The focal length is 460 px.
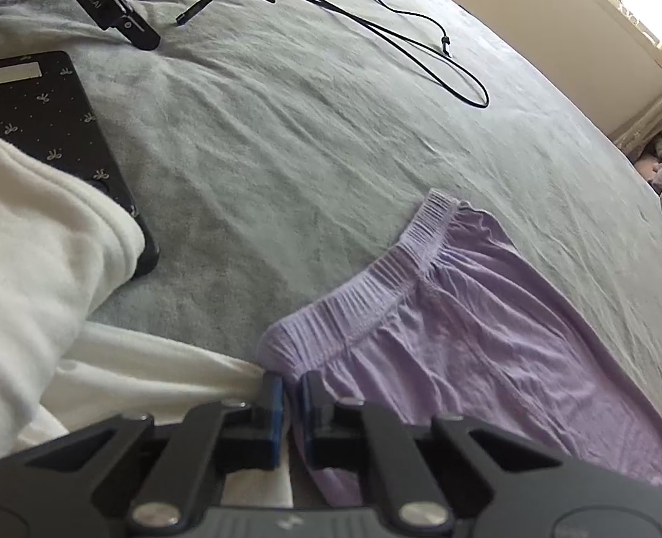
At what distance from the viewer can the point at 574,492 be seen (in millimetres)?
62

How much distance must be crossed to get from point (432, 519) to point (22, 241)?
12.5 cm

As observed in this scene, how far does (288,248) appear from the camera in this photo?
0.228 metres

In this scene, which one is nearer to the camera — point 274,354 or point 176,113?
point 274,354

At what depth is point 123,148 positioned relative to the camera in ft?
0.686

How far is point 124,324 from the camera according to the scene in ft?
0.528

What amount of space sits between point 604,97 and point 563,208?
2.023 metres

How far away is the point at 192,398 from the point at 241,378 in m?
0.018

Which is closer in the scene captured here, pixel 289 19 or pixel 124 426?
pixel 124 426

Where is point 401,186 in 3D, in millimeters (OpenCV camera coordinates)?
(52, -60, 329)

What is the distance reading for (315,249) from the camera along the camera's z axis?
0.237 meters

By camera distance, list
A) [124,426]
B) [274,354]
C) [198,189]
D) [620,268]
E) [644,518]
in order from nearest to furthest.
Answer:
[644,518]
[124,426]
[274,354]
[198,189]
[620,268]

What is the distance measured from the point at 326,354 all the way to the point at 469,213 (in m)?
0.195

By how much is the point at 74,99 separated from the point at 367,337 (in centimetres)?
19.3

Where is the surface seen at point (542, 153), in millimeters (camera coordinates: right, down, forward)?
(310, -166, 602)

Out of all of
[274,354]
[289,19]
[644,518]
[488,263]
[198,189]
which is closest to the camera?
[644,518]

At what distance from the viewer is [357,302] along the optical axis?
0.215 m

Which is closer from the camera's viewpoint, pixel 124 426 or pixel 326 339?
pixel 124 426

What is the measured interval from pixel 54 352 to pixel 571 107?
1.376 meters

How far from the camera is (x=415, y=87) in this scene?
473 millimetres

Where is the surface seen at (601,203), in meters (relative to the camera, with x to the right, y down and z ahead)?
(0.441, -0.106, 0.646)

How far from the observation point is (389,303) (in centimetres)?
22.6

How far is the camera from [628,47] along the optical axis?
1.775m
